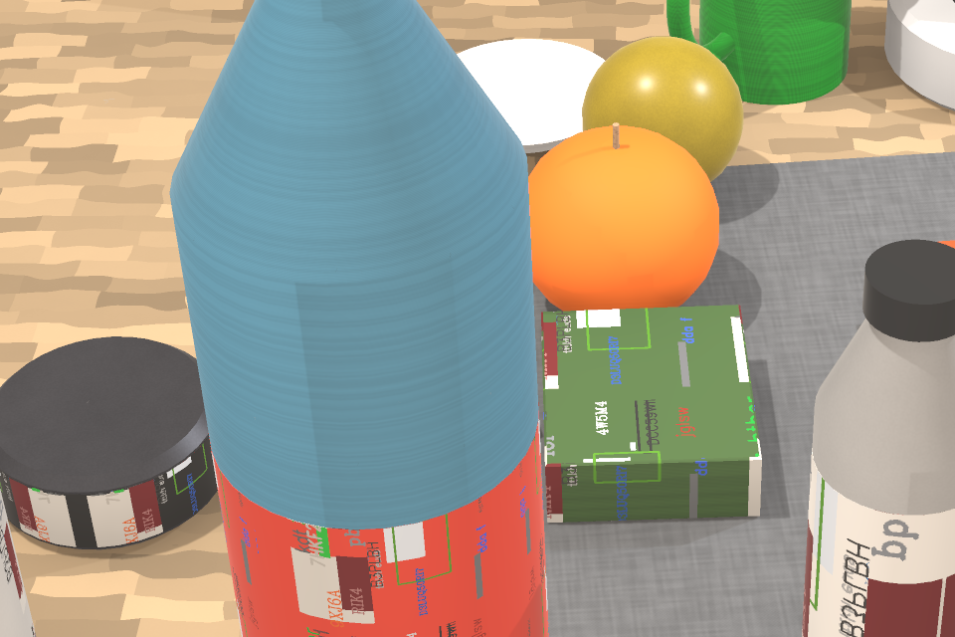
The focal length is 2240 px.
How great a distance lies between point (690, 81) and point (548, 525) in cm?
20.9

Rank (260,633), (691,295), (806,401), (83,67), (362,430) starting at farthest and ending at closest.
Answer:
(83,67)
(691,295)
(806,401)
(260,633)
(362,430)

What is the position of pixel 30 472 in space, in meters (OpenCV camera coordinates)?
(-0.154, 0.053, 0.774)

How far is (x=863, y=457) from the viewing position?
2.075 feet

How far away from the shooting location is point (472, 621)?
1.946 feet

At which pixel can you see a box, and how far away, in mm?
(649, 415), 787 mm

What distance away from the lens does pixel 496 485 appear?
57.3cm

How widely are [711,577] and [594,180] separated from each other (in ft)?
0.523

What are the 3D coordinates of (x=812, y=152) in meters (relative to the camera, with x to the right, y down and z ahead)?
(0.144, -0.071, 0.964)

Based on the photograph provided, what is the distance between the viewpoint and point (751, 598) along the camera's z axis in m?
0.753

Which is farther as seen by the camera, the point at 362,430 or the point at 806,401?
the point at 806,401

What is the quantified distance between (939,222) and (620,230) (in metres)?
0.164

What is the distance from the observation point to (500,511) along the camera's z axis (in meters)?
0.580

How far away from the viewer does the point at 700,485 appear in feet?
2.541

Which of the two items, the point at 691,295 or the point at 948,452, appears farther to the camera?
the point at 691,295

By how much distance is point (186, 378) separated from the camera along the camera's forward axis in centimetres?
80.9

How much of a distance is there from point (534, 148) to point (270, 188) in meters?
0.446

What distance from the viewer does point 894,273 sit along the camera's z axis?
0.619 metres
